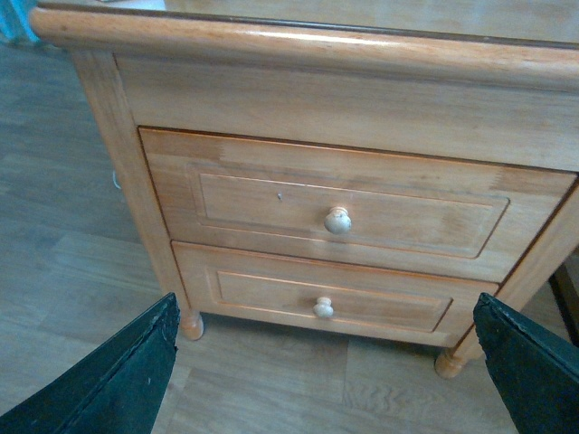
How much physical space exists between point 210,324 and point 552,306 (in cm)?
63.1

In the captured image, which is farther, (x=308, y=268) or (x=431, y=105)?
(x=308, y=268)

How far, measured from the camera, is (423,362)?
0.58 metres

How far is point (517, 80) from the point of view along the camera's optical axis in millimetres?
227

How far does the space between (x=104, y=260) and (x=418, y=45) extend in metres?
0.70

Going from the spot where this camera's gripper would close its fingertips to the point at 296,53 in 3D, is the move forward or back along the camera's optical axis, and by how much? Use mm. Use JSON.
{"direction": "forward", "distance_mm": 134}

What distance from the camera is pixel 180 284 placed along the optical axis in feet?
1.55

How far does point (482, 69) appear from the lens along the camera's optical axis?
224 millimetres

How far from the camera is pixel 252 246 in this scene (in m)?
0.40

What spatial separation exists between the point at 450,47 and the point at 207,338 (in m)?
0.55

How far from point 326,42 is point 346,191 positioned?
0.438ft

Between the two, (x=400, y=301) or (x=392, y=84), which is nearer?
(x=392, y=84)

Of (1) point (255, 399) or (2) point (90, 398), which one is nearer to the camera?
(2) point (90, 398)

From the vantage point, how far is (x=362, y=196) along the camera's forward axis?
1.073ft

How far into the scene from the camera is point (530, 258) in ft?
1.15

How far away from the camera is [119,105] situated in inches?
11.55

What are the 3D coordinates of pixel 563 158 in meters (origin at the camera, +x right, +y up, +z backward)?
(0.209, 0.048, -0.273)

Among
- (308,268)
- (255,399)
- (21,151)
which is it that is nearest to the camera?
(308,268)

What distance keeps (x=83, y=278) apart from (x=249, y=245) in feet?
1.54

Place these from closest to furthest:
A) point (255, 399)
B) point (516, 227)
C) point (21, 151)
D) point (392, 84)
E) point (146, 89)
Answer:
point (392, 84)
point (146, 89)
point (516, 227)
point (255, 399)
point (21, 151)

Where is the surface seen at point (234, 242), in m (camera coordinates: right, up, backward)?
(-0.061, -0.024, -0.400)

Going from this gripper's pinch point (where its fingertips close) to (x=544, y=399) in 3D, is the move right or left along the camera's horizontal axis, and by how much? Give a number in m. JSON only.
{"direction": "right", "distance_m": 0.046}

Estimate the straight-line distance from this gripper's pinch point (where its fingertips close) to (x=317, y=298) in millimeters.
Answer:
357

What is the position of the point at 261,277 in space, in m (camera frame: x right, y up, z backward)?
(-0.034, -0.067, -0.436)

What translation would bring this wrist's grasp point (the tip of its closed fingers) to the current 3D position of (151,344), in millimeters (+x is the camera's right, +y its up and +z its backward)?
(-39, -6, 19)

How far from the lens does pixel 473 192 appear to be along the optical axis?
0.31 metres

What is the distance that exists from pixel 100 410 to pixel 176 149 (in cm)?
28.2
